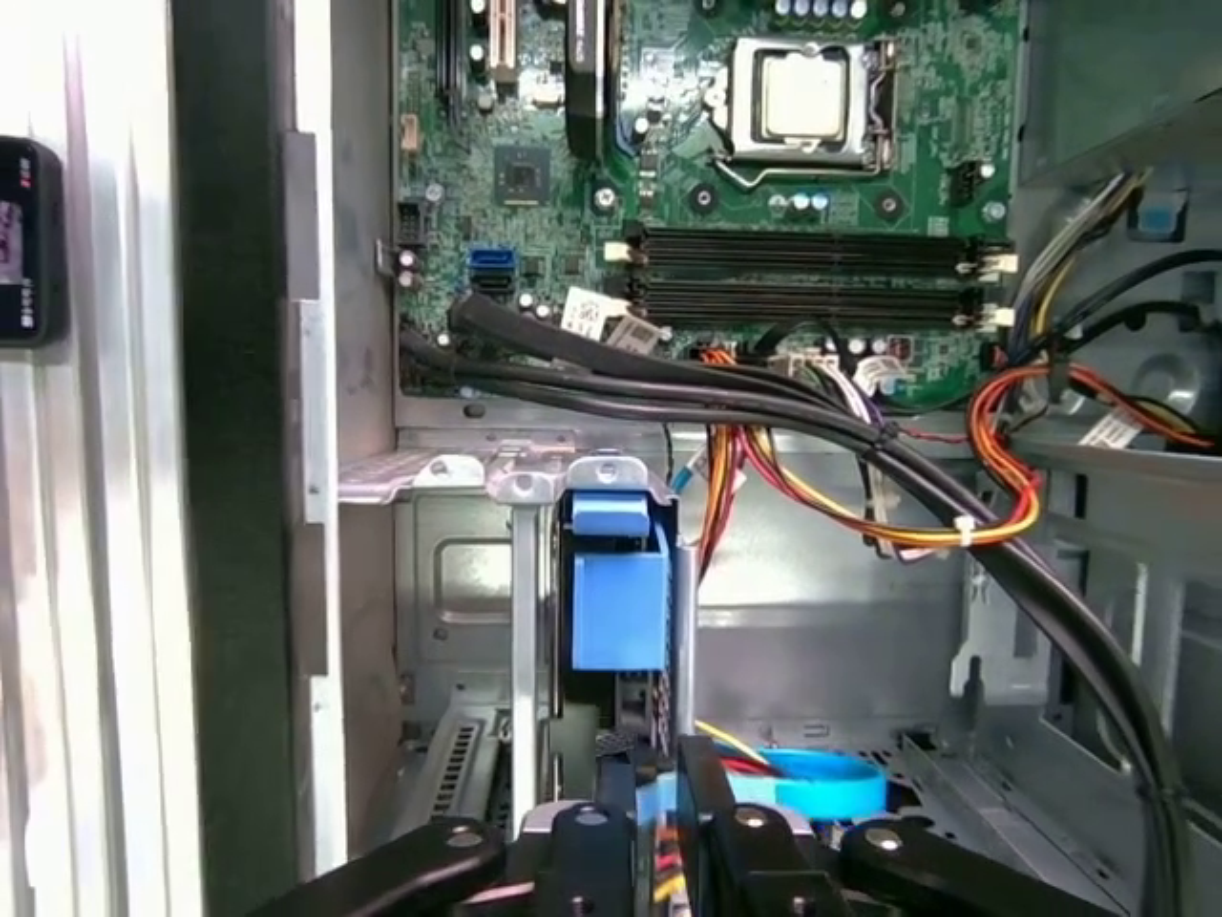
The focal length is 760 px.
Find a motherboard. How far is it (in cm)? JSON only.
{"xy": [684, 176], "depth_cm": 29.6}
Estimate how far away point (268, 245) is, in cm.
14.2
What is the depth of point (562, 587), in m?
0.17
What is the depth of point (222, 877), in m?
0.15
